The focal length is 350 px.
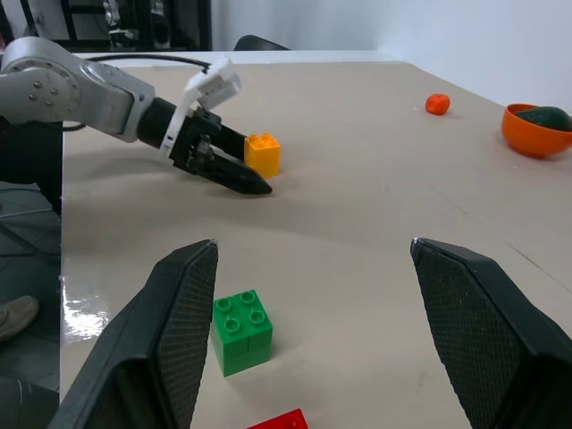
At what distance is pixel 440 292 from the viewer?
87 mm

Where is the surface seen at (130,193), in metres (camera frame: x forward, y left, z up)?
(0.350, 0.152, 0.020)

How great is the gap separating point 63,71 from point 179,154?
11.4cm

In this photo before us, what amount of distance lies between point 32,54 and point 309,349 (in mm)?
305

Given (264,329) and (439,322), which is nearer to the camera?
(439,322)

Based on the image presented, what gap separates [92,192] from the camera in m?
0.34

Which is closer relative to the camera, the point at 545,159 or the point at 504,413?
the point at 504,413

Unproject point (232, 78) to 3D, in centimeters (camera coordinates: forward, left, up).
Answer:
(32.5, 4.6, 12.5)

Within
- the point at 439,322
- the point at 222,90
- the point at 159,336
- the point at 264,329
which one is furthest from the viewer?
the point at 222,90

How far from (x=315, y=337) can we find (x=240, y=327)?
6.4 centimetres

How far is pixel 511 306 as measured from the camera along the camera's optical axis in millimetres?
65

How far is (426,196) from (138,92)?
0.32 m

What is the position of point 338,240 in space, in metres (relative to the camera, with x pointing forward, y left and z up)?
(0.324, -0.051, -0.025)

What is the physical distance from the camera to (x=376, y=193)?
0.40 metres

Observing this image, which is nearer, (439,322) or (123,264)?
(439,322)

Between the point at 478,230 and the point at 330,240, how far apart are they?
162mm

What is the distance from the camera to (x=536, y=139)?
51.3 cm

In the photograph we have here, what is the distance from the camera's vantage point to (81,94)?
0.30m

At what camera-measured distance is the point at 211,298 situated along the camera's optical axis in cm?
9.2

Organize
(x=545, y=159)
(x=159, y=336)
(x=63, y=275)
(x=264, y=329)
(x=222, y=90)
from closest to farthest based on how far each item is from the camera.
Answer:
(x=159, y=336)
(x=264, y=329)
(x=63, y=275)
(x=222, y=90)
(x=545, y=159)

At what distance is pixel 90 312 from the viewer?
0.24 m

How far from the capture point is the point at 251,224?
0.33 m

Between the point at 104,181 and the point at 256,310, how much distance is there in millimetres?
245
